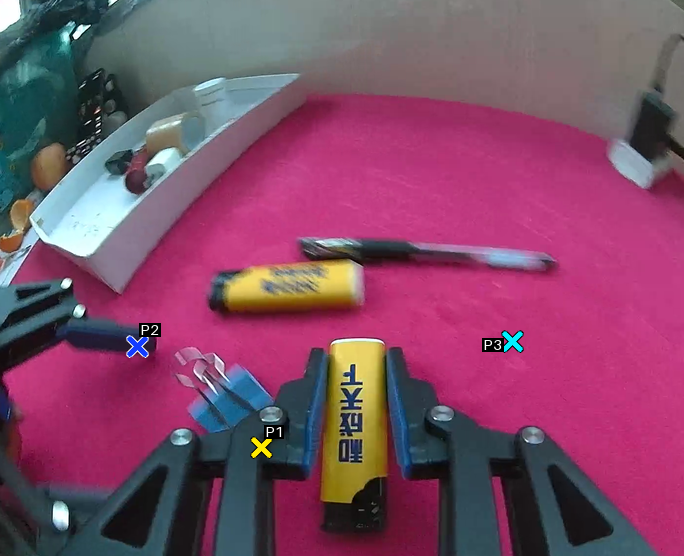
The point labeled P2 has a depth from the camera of 12.8 centimetres.
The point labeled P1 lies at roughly 6.5 centimetres from the camera.
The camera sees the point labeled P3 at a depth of 12.3 centimetres.
